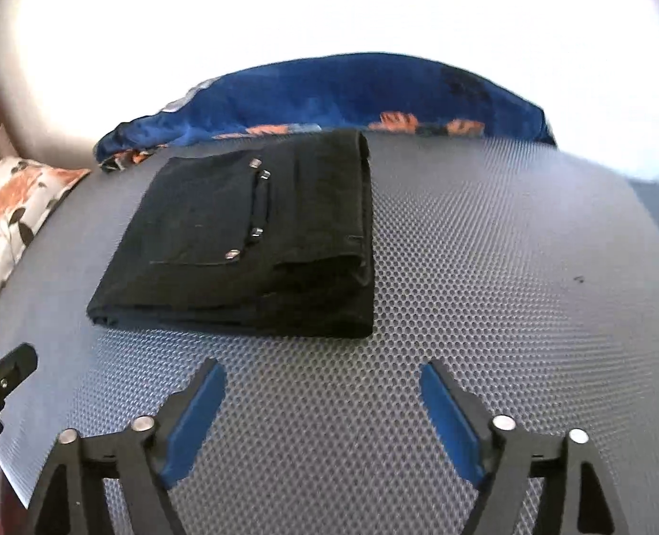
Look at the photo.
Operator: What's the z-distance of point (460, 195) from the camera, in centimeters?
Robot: 28.8 cm
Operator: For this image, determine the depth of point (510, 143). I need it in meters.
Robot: 0.366 m
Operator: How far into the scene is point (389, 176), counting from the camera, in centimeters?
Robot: 31.7 cm
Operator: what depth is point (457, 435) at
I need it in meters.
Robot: 0.071 m
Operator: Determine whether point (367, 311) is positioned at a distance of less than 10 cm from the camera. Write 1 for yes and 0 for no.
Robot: 0
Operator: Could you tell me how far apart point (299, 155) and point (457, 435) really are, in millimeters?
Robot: 242 mm
